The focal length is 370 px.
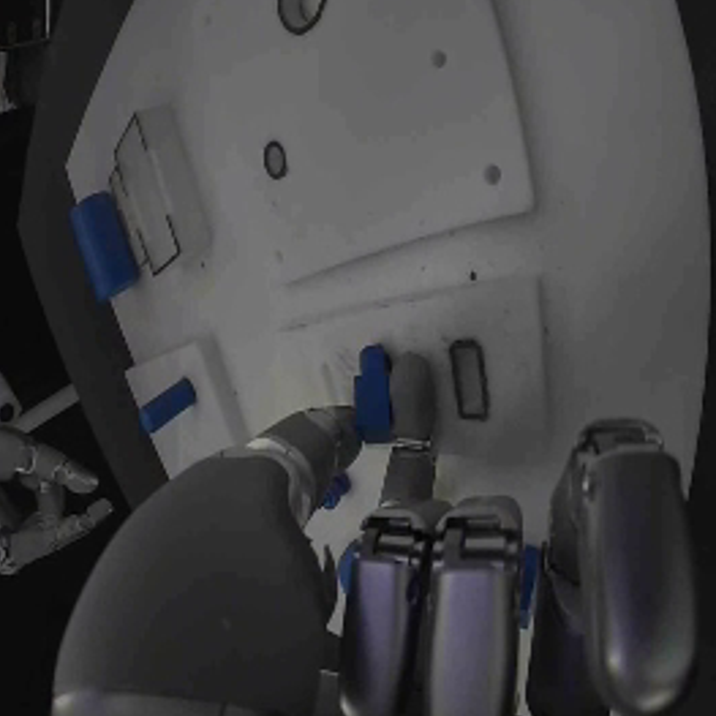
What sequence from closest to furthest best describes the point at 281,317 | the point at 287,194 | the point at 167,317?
the point at 287,194 → the point at 281,317 → the point at 167,317

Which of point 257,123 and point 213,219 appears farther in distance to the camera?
point 213,219

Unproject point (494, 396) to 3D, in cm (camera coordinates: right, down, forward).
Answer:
(4.6, 0.9, 12.1)

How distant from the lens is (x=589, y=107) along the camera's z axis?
86 mm

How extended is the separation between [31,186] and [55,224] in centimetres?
9.2

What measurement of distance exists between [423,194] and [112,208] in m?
0.215

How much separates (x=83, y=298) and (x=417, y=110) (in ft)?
1.309

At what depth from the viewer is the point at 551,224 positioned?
0.337 ft

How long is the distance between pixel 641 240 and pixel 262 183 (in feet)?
0.443

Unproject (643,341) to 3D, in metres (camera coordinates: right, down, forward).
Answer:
(0.087, -0.009, 0.095)

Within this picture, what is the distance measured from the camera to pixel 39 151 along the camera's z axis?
30.2 centimetres

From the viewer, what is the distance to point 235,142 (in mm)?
148

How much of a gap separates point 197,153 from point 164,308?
10.2 centimetres

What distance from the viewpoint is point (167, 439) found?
27.6 centimetres

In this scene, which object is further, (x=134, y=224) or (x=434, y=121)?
(x=134, y=224)

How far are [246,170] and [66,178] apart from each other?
27.7 centimetres

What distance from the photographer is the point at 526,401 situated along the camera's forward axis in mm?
114

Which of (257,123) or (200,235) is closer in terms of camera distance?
(257,123)

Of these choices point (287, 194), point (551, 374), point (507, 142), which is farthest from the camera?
point (287, 194)

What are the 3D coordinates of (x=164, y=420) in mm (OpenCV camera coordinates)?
(-119, 27, 205)

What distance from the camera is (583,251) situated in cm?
9.9

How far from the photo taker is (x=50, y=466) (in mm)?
267

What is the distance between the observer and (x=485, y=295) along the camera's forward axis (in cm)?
11.3
